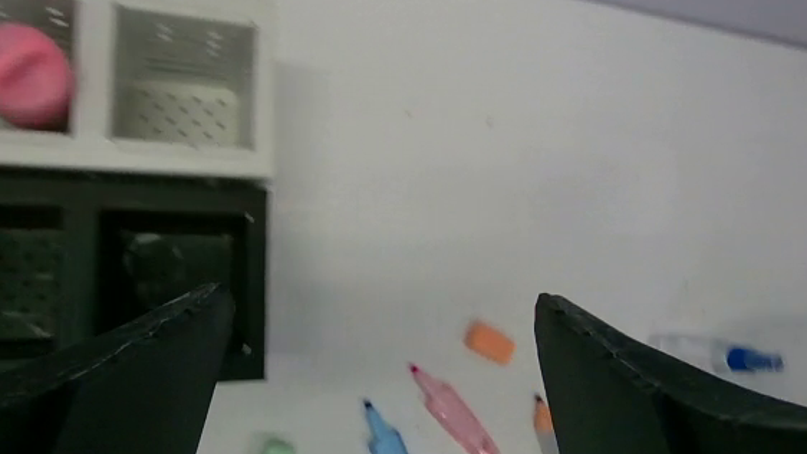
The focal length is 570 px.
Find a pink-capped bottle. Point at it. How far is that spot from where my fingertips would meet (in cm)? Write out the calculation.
Where the fingertips would meet: at (379, 302), depth ≈ 14.9 cm
Pink-capped bottle: at (19, 75), depth ≈ 26.3 cm
Ahead = object depth − fingertip depth = 26.3 − 14.9 = 11.4 cm
Right of the fingertips ≈ -17.4 cm
Down from the fingertips ≈ -9.4 cm
Total distance = √(ahead² + right² + down²) = √(11.4² + (-17.4)² + (-9.4)²) = 22.8 cm
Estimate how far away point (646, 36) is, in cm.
61.4
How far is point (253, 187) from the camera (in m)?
0.321
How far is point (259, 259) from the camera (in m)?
0.314
